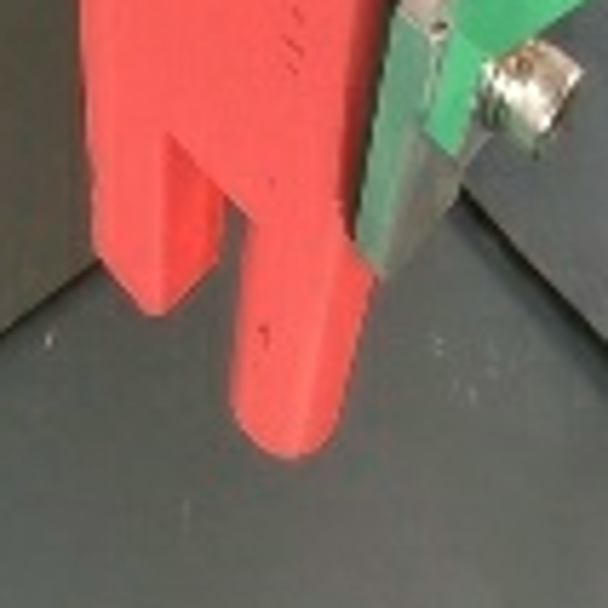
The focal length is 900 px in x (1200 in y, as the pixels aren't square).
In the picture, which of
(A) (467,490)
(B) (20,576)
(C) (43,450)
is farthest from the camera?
(A) (467,490)

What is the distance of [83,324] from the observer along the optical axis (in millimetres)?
373

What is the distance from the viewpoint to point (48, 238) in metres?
0.36

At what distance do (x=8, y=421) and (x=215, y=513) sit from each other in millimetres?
87

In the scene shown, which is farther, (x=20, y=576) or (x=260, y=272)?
(x=20, y=576)

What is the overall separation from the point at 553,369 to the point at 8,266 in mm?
232

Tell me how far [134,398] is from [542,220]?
0.616 feet

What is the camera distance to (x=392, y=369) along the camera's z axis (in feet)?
1.27

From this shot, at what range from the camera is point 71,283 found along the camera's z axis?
1.244 feet

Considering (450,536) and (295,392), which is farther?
(450,536)

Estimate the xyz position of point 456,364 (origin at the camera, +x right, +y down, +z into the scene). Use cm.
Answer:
(6.3, 1.9, 39.3)

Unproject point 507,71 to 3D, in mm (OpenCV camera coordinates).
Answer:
(24, -21, 107)

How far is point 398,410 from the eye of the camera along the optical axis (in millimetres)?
380

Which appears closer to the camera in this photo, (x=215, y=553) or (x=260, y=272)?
(x=260, y=272)

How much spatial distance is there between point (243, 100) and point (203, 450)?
0.23 m

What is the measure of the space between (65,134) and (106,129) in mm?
204

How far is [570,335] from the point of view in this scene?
1.341 ft

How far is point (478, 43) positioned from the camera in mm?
104

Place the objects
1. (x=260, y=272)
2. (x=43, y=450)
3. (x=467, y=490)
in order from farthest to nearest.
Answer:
(x=467, y=490)
(x=43, y=450)
(x=260, y=272)

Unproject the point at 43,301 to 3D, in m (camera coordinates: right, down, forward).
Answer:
(-0.109, -0.001, 0.365)

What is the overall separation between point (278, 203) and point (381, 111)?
0.102 ft

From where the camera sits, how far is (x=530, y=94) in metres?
0.11

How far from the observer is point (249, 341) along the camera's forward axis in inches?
6.77
